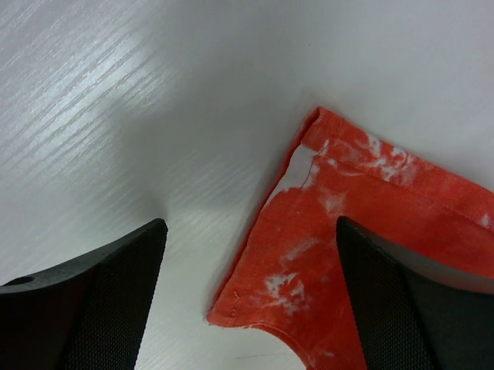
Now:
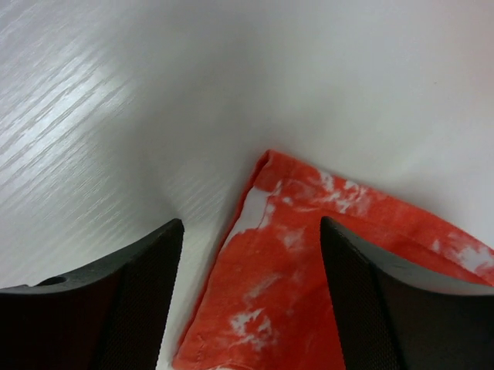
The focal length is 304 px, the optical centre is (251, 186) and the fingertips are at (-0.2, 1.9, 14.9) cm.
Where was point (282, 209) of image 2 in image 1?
[326, 171]
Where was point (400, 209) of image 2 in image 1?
[448, 180]
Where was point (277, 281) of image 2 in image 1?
[314, 246]
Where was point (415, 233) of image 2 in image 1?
[462, 206]
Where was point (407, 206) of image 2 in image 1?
[456, 178]
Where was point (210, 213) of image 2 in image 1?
[256, 168]
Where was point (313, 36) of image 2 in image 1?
out of view
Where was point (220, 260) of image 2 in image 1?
[261, 216]
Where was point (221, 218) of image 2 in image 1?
[268, 172]
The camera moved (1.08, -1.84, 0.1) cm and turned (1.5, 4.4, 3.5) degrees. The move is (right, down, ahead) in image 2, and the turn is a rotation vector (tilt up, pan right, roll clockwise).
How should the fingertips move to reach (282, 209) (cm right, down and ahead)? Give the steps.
Match in image 1: (326, 171)
Lens distortion: small
Without the rotation = (326, 171) rotated by (-1.5, -4.4, -3.5) degrees = (301, 175)
Parallax in y = 175 − 209 = -34 px
Pixels from centre = 175 − 186 = -11 px
Depth = (focal length × move down − pixels from centre × move ahead) / parallax = (304 × (-1.84) − (-11) × 0.1) / (-34) = (-559.36 − (-1.1)) / (-34) = -558.26 / (-34) = 16.4 cm
Right of the camera = (x − centre x) × depth / focal length = (282 − 251) × 16.4 / 304 = 1.7 cm
Down from the camera = (y − centre y) × depth / focal length = (209 − 186) × 16.4 / 304 = 1.2 cm
From the fingertips = (right, down, depth) − fingertips = (1.7, 1.2, 16.4) − (-0.2, 1.9, 14.9) = (1.9, -0.7, 1.5) cm
Between the fingers? maybe
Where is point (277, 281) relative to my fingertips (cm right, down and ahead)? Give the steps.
Match in image 1: (314, 246)
Lens distortion: small
Without the rotation = (314, 246) rotated by (-1.5, -4.4, -3.5) degrees = (294, 250)
Parallax in y = 250 − 281 = -31 px
Pixels from centre = 250 − 186 = 64 px
Depth = (focal length × move down − pixels from centre × move ahead) / parallax = (304 × (-1.84) − 64 × 0.1) / (-31) = (-559.36 − 6.4) / (-31) = -565.76 / (-31) = 18.3 cm
Right of the camera = (x − centre x) × depth / focal length = (277 − 251) × 18.3 / 304 = 1.6 cm
Down from the camera = (y − centre y) × depth / focal length = (281 − 186) × 18.3 / 304 = 5.7 cm
From the fingertips = (right, down, depth) − fingertips = (1.6, 5.7, 18.3) − (-0.2, 1.9, 14.9) = (1.8, 3.8, 3.4) cm
Between the fingers? no
